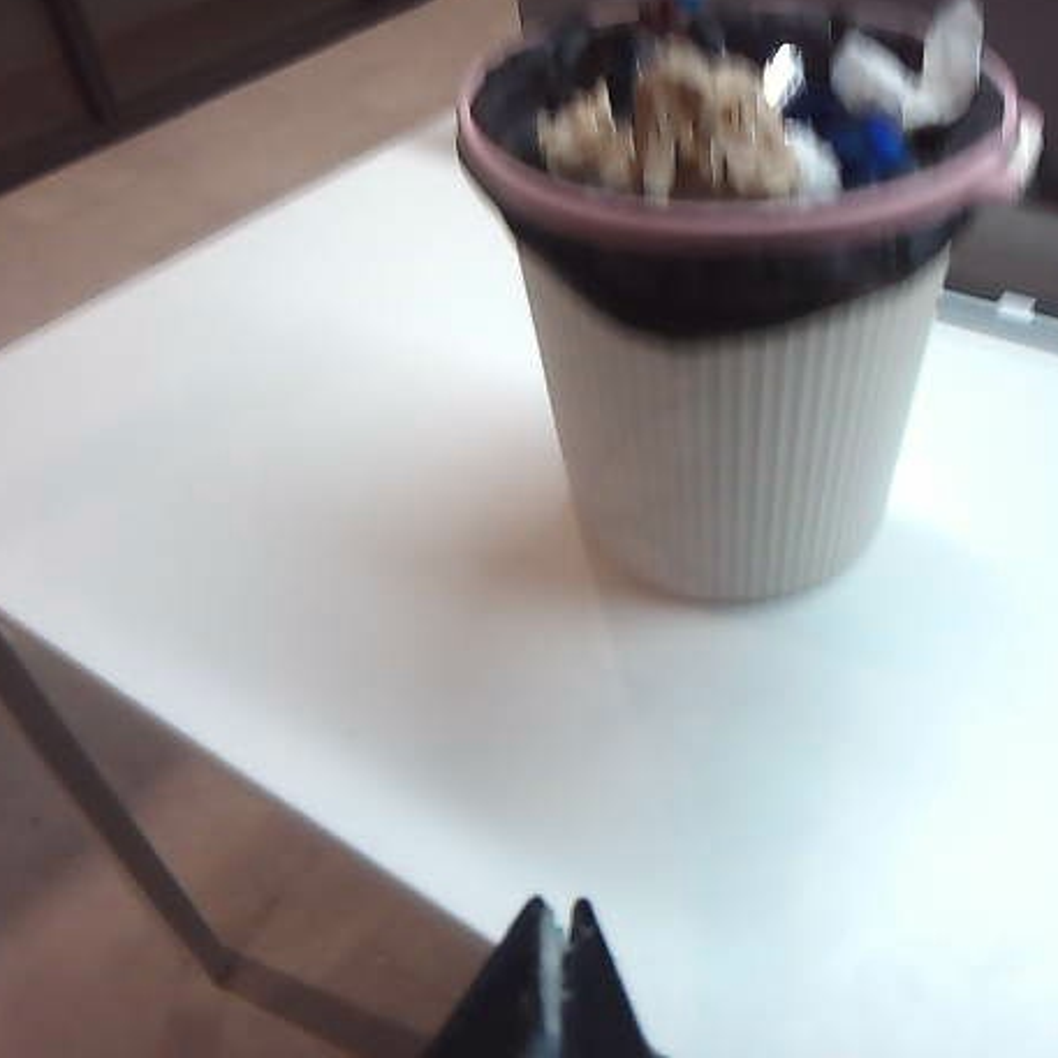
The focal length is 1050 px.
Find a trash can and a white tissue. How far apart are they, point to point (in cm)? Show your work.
Trash can: at (732, 346), depth ≈ 43.5 cm
White tissue: at (871, 79), depth ≈ 47.1 cm
Difference across the image ≈ 13.9 cm
Depth difference = 47.1 − 43.5 = 3.6 cm
Total distance = √(difference across the image² + depth difference²) = √(13.9² + 3.6²) = 14.4 cm
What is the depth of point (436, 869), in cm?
48.1
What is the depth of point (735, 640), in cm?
57.2
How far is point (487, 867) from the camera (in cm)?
48.1
